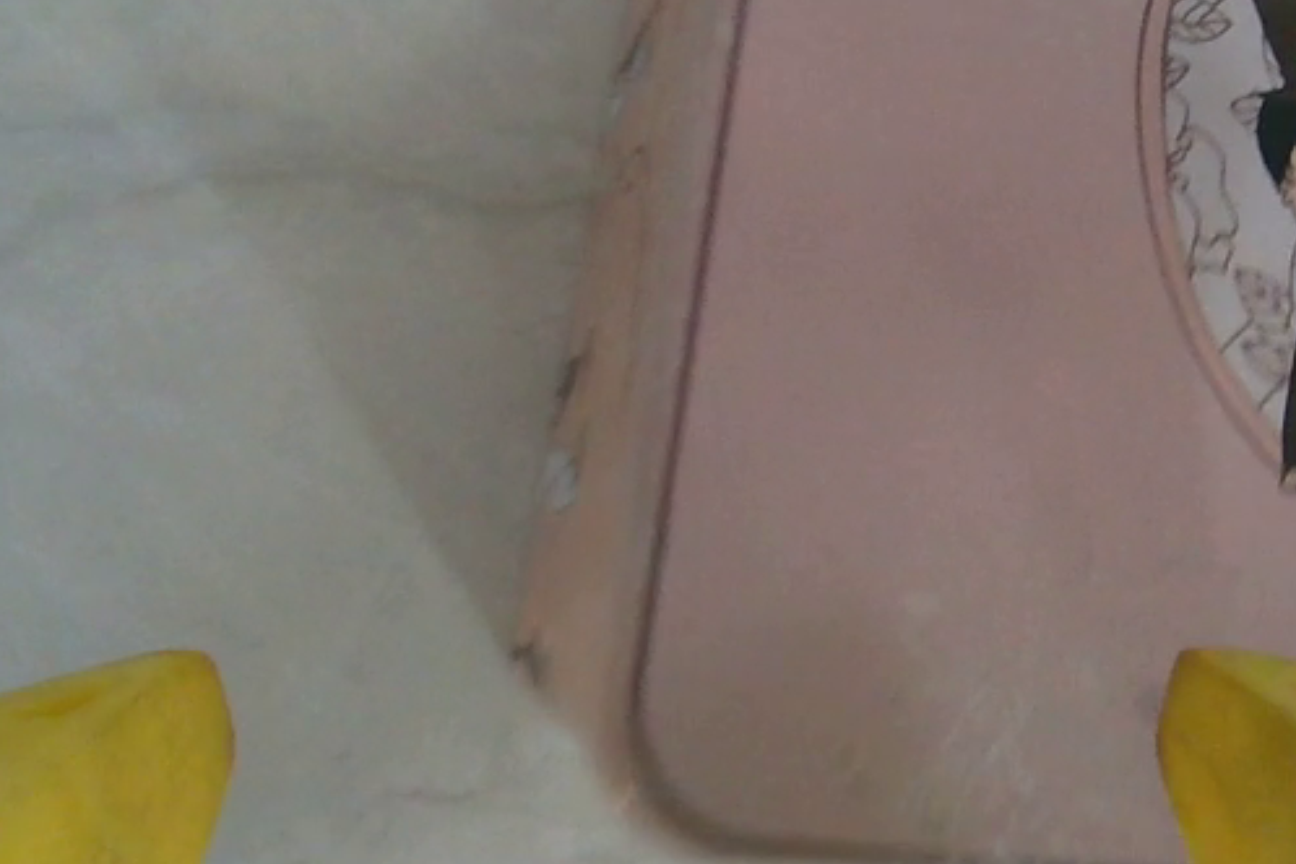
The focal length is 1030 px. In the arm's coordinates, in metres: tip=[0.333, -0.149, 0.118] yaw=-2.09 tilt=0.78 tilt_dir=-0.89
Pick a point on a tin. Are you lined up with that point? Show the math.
Tin: at (958, 342)
Where the gripper would land if it went straight down: (651, 695)
Error right in the image ≈ 0.038 m
Error up in the image ≈ 0.039 m
Image right, in the arm's axes = (cos(yaw), sin(yaw)) = (cos(-2.09), sin(-2.09)) = (-0.496, -0.868)
Image up, in the arm's axes = (-sin(yaw), cos(yaw)) = (0.868, -0.496)
Move = error right * image right + error up * image up = 0.038 * (-0.496, -0.868) + 0.039 * (0.868, -0.496) = (0.015, -0.052) m
Target = tip + move = (0.333, -0.149) + (0.015, -0.052) = (0.348, -0.201) m
Distance to move = sqrt(0.015^2 + (-0.052)^2) = 0.054 m
Lined up (within 0.02 m)? 0.054 >= 0.02, so no
